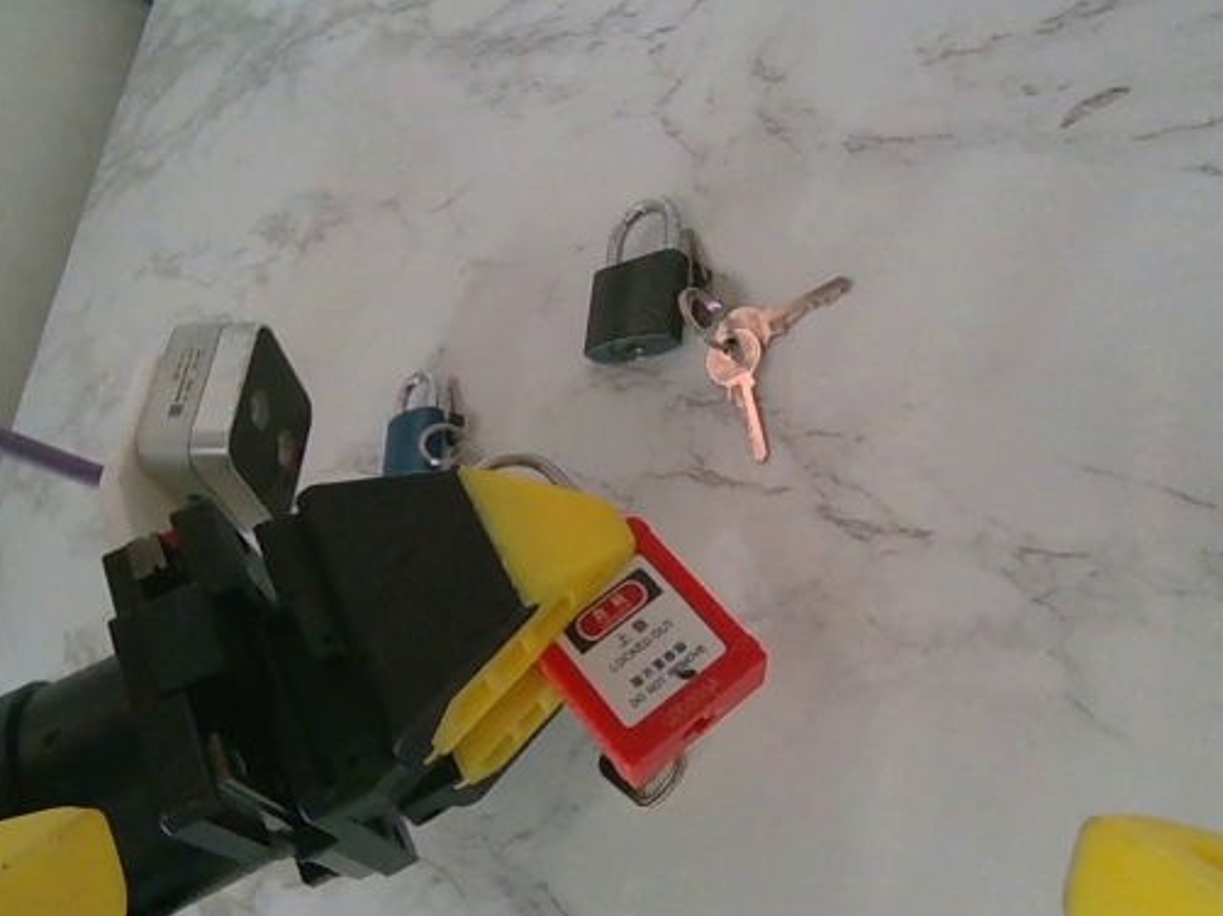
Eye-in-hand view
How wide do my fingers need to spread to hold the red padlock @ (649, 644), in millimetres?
39 mm
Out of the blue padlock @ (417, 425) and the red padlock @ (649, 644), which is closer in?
The red padlock
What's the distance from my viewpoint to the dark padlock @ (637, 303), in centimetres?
28 cm
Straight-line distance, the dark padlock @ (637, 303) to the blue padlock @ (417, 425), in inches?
4 in
